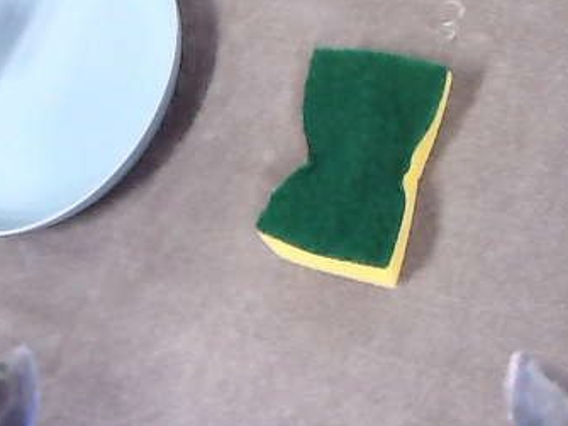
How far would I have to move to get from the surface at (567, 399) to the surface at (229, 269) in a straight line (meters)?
0.300 m
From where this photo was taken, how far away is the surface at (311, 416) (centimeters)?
34.8 cm
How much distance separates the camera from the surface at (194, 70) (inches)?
17.0 in
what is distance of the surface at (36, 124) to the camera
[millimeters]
455 mm
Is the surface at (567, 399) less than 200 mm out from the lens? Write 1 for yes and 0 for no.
1
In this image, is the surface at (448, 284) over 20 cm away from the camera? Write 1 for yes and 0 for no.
1
